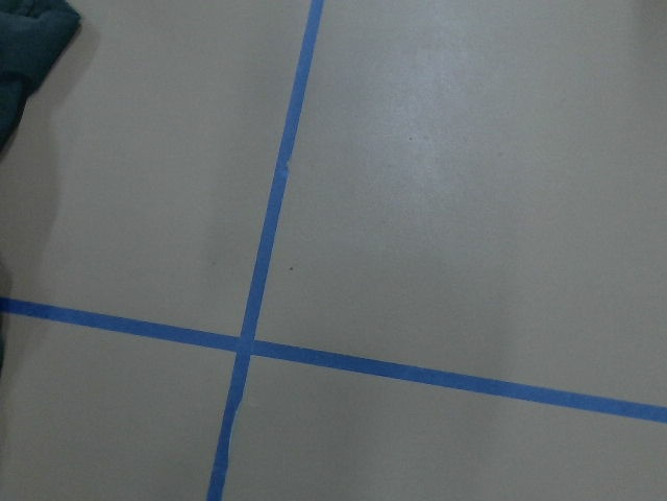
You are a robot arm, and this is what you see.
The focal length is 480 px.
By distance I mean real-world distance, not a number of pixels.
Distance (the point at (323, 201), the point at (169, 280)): 12.2 centimetres.
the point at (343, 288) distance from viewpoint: 33.5 centimetres.
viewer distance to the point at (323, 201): 34.8 centimetres.
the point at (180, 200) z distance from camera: 35.0 centimetres.
